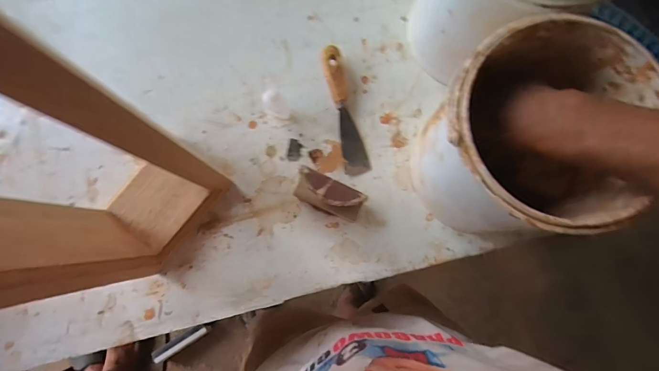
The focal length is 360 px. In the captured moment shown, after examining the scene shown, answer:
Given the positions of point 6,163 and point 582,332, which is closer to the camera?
point 6,163

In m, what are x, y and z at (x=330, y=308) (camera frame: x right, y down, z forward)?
(0.004, 0.422, 1.253)

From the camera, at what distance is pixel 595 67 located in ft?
1.13

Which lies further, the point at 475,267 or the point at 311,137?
the point at 475,267

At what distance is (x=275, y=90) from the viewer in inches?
17.43

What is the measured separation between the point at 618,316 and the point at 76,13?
4.948 ft

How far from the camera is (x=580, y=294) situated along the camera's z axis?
1.18 metres

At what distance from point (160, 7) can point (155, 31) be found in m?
0.04

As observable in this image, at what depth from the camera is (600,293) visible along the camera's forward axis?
44.75 inches

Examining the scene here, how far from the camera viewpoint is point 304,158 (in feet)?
1.58

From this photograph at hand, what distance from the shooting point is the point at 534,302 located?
1.27 metres

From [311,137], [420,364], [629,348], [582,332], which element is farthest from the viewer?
[582,332]

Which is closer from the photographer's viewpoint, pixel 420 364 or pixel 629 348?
pixel 420 364

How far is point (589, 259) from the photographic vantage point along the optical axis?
1147 millimetres

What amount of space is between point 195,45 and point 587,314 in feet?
4.49

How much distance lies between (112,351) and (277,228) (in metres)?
1.05

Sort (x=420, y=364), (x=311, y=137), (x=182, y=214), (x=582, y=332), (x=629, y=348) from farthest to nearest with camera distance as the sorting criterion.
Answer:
1. (x=582, y=332)
2. (x=629, y=348)
3. (x=311, y=137)
4. (x=182, y=214)
5. (x=420, y=364)

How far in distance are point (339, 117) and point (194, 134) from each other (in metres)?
0.19

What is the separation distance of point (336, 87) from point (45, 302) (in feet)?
1.49

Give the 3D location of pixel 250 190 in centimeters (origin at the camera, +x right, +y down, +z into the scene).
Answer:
(-10.2, 0.6, 47.4)

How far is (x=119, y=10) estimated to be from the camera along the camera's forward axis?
0.51 meters

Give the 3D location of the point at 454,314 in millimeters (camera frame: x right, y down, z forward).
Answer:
(468, 482, 1362)

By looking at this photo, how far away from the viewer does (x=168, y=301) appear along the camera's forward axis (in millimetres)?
453
